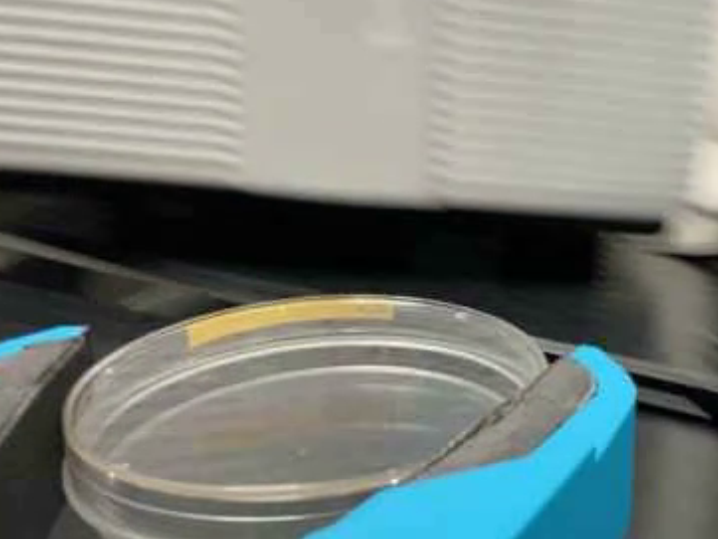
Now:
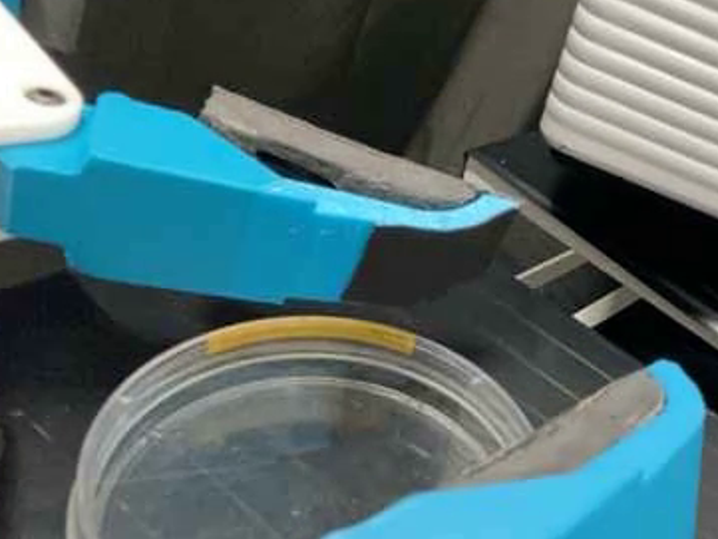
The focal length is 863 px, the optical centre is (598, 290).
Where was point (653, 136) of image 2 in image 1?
[91, 111]
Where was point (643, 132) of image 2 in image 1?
[82, 110]
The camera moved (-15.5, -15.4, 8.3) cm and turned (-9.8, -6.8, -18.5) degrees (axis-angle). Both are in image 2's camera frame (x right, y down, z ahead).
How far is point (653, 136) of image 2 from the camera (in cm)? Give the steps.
Same point in image 1: (91, 111)
Lens distortion: too large to triangulate
Depth ≈ 31.2 cm
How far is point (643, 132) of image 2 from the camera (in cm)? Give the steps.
Same point in image 1: (82, 110)
Lens distortion: too large to triangulate
Depth ≈ 31.1 cm
